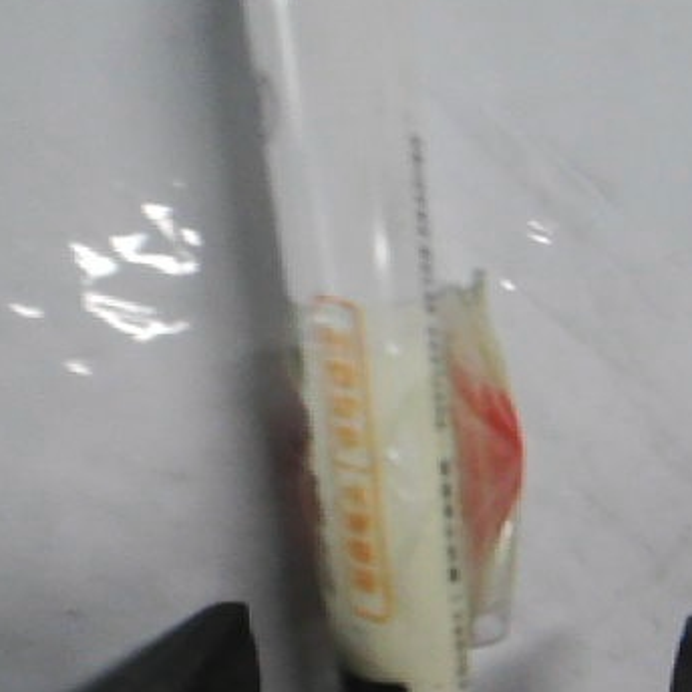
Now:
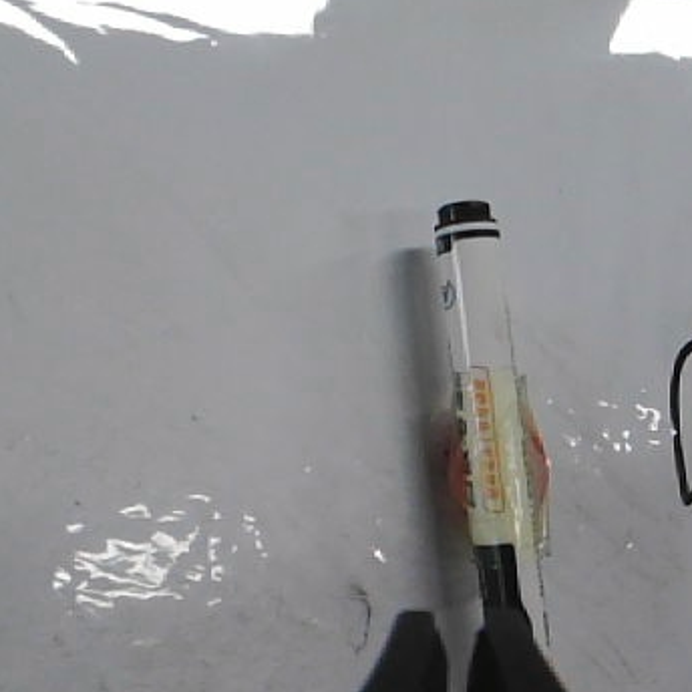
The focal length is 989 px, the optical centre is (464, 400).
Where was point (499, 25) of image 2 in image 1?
out of view
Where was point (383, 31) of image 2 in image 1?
out of view
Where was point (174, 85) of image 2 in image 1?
out of view
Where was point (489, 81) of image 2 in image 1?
out of view
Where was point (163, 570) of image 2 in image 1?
out of view
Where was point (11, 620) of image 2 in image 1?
out of view
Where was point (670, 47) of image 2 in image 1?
out of view
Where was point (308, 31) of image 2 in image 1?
out of view
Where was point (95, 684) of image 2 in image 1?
out of view
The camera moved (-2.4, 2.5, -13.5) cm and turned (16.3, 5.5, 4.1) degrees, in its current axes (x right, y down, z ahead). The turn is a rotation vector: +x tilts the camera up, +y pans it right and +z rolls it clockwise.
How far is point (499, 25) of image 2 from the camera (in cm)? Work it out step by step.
In image 1: out of view, so can't triangulate
Depth ≈ 26.6 cm
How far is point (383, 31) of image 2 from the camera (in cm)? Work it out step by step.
In image 1: out of view, so can't triangulate
Depth ≈ 24.5 cm
